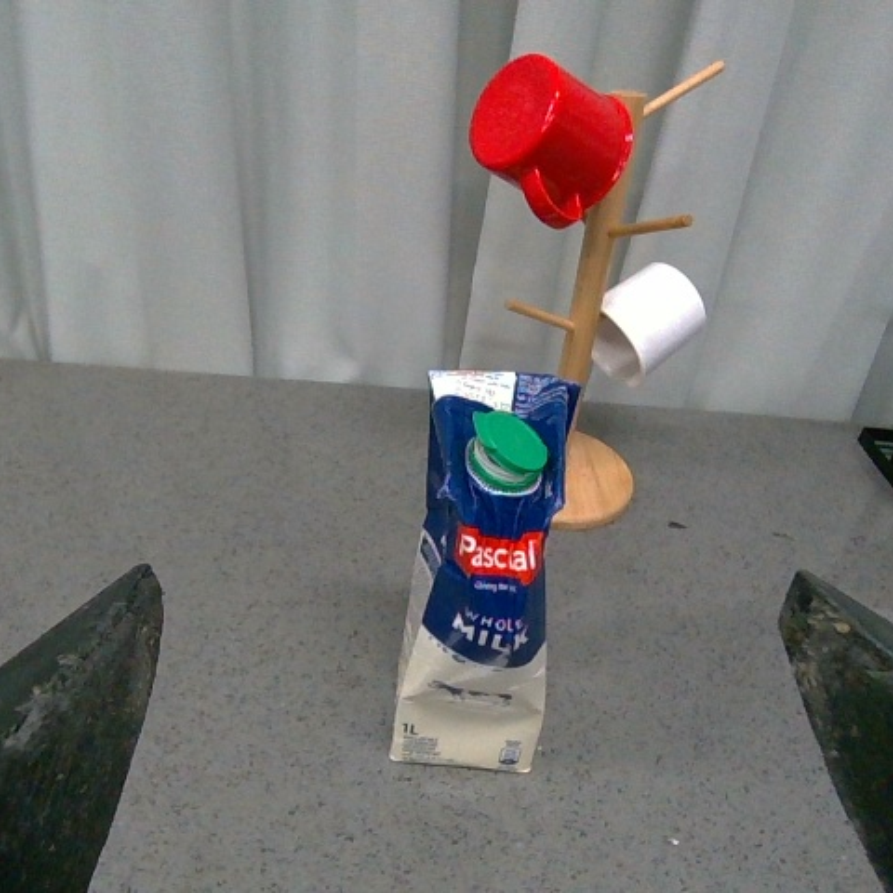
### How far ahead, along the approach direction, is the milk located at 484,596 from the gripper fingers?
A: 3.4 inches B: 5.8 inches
B

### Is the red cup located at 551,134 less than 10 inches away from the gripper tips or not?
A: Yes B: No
B

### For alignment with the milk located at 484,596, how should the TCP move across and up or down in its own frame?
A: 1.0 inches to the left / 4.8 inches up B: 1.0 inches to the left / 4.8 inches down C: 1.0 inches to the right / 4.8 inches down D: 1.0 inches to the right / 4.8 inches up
C

